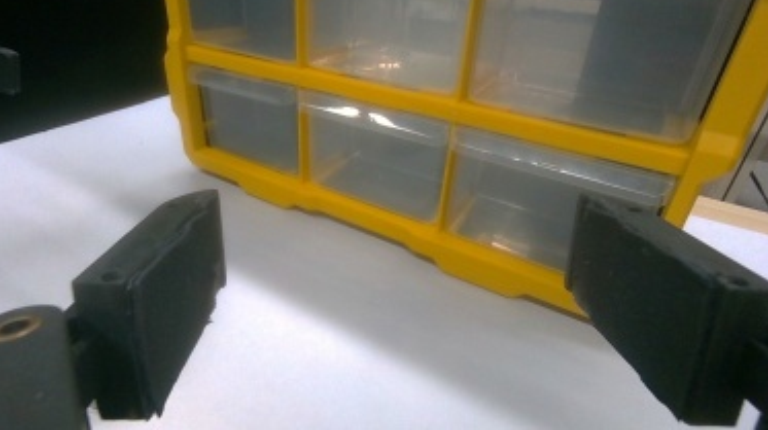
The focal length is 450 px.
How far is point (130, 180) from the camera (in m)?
0.414
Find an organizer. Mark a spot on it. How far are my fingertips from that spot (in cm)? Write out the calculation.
Where the fingertips would meet: pixel (388, 217), depth ~ 11.2 cm
Organizer: pixel (431, 85), depth ~ 27.9 cm
Ahead = object depth - fingertip depth = 27.9 - 11.2 = 16.7 cm
Right of the fingertips ~ 4.0 cm
Down from the fingertips ~ -7.0 cm
Straight-line distance = sqrt(ahead**2 + right**2 + down**2) = sqrt(16.7**2 + 4.0**2 + (-7.0)**2) = 18.5 cm
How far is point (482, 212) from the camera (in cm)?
29.3
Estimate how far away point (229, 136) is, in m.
0.405
